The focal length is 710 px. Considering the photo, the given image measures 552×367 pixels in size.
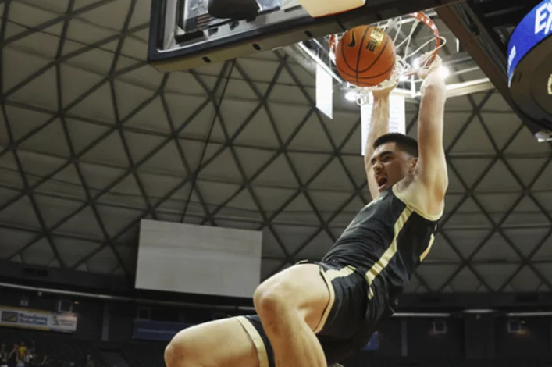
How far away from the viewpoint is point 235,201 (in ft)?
77.3

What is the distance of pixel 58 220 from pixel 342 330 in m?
19.9

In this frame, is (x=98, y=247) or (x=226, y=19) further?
(x=98, y=247)

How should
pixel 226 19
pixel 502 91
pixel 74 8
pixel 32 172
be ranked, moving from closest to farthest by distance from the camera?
1. pixel 226 19
2. pixel 502 91
3. pixel 74 8
4. pixel 32 172

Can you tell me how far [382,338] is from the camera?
82.8 feet

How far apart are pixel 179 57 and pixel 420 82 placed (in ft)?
30.1

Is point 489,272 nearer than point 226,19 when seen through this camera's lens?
No

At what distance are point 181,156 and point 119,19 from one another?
5.42m

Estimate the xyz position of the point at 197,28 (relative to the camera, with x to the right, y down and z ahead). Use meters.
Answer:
(-0.58, -1.16, 5.31)

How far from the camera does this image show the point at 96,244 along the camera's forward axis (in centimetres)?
2305

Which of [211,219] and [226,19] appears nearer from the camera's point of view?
[226,19]

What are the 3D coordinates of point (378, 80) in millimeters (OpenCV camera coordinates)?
(1154, -1168, 8012)

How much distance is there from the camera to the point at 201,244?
2270cm

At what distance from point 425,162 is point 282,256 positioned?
809 inches

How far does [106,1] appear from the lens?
17.8 meters

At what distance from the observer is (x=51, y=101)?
20.5 metres

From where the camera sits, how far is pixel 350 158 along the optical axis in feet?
75.0

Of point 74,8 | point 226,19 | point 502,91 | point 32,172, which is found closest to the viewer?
point 226,19

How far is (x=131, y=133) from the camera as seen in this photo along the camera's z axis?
21.7 m

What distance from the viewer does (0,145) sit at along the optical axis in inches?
820

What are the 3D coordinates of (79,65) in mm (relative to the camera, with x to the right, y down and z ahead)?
(-5481, -3295, 19762)

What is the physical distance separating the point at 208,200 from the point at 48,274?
557 cm

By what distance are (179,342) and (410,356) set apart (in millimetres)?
22534
